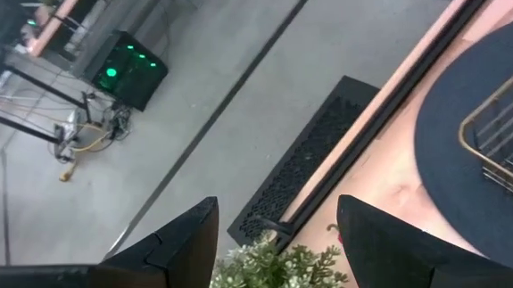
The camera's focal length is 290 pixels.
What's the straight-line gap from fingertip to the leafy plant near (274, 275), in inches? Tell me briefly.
The gap from the gripper tips to the leafy plant near (274, 275) is around 8.9 inches.

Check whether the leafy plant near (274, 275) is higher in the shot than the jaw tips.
No.

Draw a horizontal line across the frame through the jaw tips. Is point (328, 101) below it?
No.

